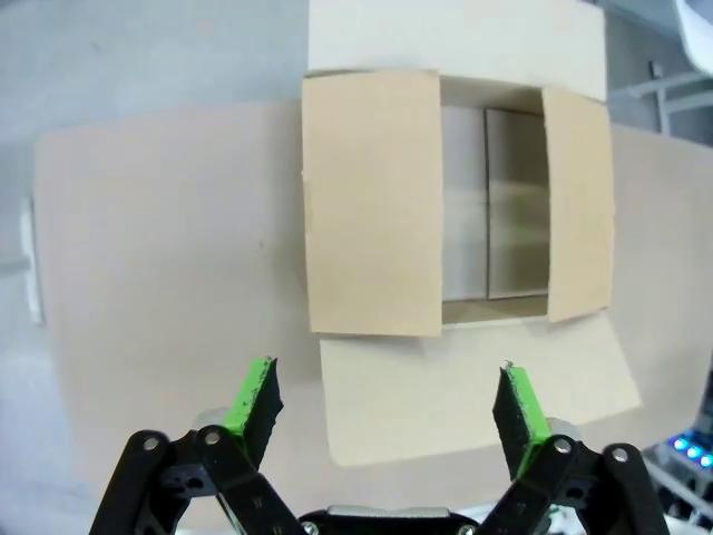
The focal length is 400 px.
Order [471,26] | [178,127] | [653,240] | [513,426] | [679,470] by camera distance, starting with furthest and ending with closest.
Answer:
[679,470], [653,240], [178,127], [471,26], [513,426]

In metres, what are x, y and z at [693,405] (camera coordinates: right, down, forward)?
(0.728, 0.284, 0.617)

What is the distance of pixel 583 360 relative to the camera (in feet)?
1.260

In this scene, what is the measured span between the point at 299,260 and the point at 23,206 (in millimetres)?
1366

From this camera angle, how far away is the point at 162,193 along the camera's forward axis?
44.1cm

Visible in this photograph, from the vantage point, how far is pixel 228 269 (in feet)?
1.522

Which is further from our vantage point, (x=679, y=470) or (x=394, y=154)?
(x=679, y=470)

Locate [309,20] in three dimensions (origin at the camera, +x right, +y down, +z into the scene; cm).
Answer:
(-4.4, -23.4, 32.1)

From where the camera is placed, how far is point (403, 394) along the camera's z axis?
13.89 inches

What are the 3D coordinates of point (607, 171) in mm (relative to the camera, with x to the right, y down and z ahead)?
(290, -118, 394)

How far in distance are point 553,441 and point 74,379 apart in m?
0.579

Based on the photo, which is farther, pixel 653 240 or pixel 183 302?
pixel 653 240

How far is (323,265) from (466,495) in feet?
1.477

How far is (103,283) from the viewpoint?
0.443m

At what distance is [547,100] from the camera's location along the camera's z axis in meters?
0.343

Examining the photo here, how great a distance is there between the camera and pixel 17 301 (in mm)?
1072

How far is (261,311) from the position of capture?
1.559 ft

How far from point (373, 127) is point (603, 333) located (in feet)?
1.127

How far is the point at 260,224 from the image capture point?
0.462 m

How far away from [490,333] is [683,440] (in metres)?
2.182

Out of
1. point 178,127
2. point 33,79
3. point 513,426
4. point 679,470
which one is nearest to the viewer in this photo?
point 513,426

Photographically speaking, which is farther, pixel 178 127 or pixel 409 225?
pixel 178 127
